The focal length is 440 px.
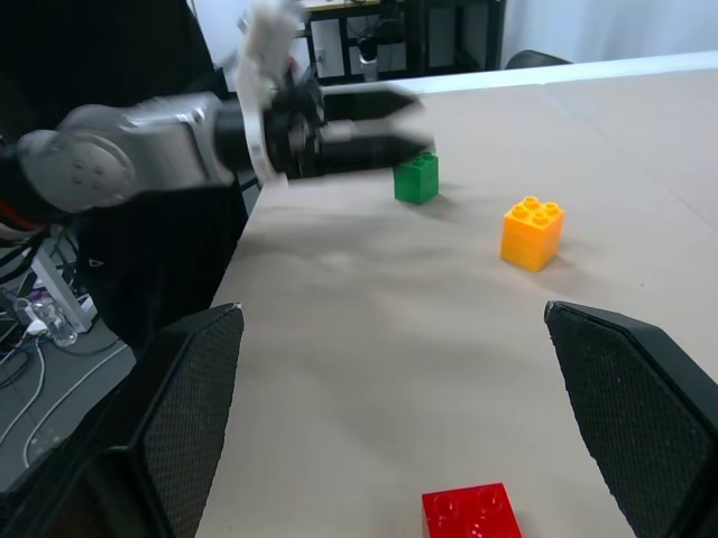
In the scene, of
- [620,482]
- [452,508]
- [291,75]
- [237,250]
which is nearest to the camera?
[620,482]

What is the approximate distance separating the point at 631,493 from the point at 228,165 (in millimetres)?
274

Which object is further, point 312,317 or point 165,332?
point 312,317

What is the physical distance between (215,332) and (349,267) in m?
0.252

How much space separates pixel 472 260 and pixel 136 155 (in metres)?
0.238

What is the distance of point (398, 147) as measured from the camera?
0.271 meters

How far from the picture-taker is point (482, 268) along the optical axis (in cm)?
31.5

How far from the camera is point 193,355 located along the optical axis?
0.073 meters

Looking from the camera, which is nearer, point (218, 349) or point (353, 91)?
point (218, 349)

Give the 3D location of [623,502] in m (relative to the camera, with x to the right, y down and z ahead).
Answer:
(0.046, 0.039, 0.074)

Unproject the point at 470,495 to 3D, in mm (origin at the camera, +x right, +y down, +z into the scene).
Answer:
(45, 86, 167)

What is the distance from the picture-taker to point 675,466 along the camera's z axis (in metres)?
0.063

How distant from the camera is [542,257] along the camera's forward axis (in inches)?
11.97

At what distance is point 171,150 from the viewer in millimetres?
278

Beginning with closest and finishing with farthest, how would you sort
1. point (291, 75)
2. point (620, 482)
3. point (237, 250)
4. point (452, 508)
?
point (620, 482)
point (452, 508)
point (291, 75)
point (237, 250)

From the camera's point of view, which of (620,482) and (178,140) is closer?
(620,482)

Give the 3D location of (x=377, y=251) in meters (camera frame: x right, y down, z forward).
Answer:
(0.019, -0.015, 0.347)

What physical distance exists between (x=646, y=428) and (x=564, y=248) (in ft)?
0.923

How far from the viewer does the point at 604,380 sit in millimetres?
80

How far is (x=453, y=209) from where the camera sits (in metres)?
0.387

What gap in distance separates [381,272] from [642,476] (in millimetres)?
257

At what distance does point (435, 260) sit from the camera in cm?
32.9

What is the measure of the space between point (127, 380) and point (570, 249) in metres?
0.323
